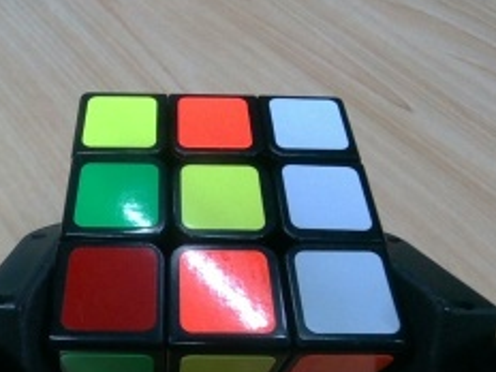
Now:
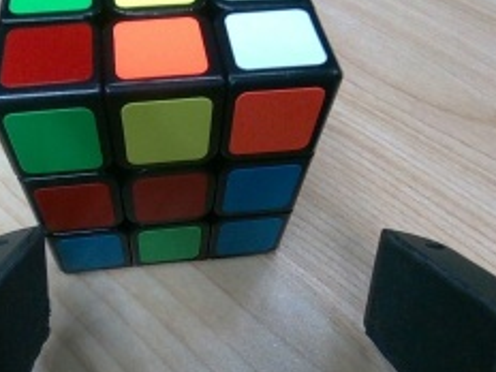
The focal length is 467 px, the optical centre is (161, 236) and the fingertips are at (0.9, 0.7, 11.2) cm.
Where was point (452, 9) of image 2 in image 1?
[452, 181]
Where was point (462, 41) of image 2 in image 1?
[461, 225]
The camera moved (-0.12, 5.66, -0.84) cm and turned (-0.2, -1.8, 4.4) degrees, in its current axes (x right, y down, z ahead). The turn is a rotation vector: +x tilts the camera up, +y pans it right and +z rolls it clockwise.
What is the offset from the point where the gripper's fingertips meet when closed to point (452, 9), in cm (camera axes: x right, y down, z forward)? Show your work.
Match in image 1: (452, 181)
Lens distortion: small
With the camera's turn undone = (452, 181) rotated by (0.2, 1.8, -4.4) degrees = (468, 155)
Parallax in y = 155 − 9 = 146 px
Pixels from centre = 155 − 236 = -81 px
Depth = (focal length × move down − pixels from centre × move ahead) ÷ parallax = (467 × 5.66 − (-81) × (-0.84)) ÷ 146 = (2643.22 − 68.04) ÷ 146 = 2575.18 ÷ 146 = 17.6 cm
Right of the camera ≈ 11.1 cm
Down from the camera ≈ -8.7 cm
Offset = (right, down, depth) − fingertips = (11.1, -8.7, 17.6) − (0.9, 0.7, 11.2) = (10.2, -9.4, 6.4) cm
Between the fingers? no
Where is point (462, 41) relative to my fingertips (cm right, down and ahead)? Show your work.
Match in image 1: (461, 225)
Lens distortion: small
With the camera's turn undone = (461, 225) rotated by (0.2, 1.8, -4.4) degrees = (480, 199)
Parallax in y = 199 − 41 = 158 px
Pixels from centre = 199 − 236 = -37 px
Depth = (focal length × move down − pixels from centre × move ahead) ÷ parallax = (467 × 5.66 − (-37) × (-0.84)) ÷ 158 = (2643.22 − 31.08) ÷ 158 = 2612.14 ÷ 158 = 16.5 cm
Right of the camera ≈ 10.8 cm
Down from the camera ≈ -7.0 cm
Offset = (right, down, depth) − fingertips = (10.8, -7.0, 16.5) − (0.9, 0.7, 11.2) = (9.9, -7.7, 5.3) cm
Between the fingers? no
